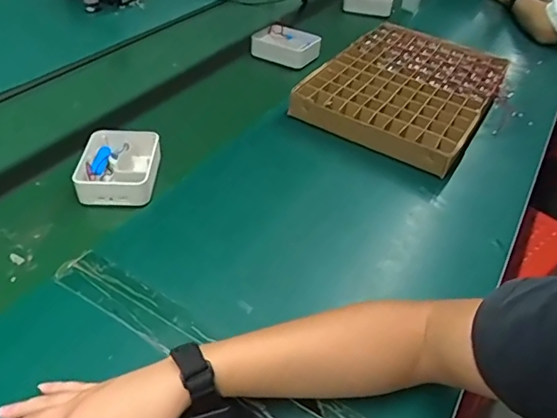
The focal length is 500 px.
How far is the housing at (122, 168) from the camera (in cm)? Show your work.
Edge pixels: (74, 169), (158, 169)
True size ≈ 12.1 cm
Size in pixels = 158 - 74 = 84 px
Distance = focal length × true size / size in pixels = 500 × 12.1 / 84 = 72.0 cm
